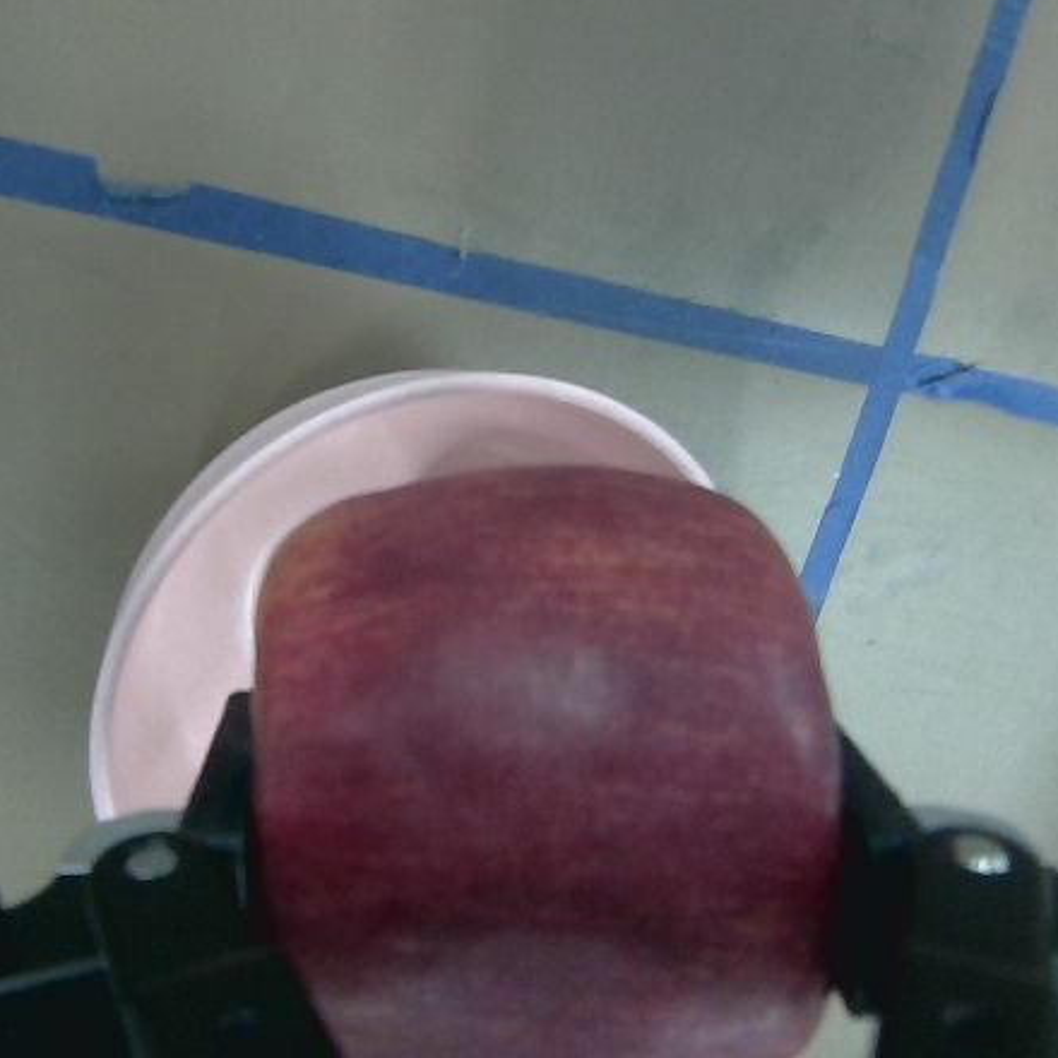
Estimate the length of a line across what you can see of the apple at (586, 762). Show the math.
True size ≈ 6.4 cm
Endpoints: (258, 762), (835, 762)
Size in pixels = 835 - 258 = 577 px
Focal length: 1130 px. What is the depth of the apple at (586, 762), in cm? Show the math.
Distance from the camera = focal length * true size / size in pixels = 1130 * 6.4 / 577 = 12.5 cm
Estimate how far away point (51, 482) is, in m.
0.210
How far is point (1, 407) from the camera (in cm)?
20.3
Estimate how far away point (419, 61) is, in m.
0.210
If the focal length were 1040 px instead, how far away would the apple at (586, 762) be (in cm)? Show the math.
Distance from the camera = focal length * true size / size in pixels = 1040 * 6.4 / 577 = 11.5 cm
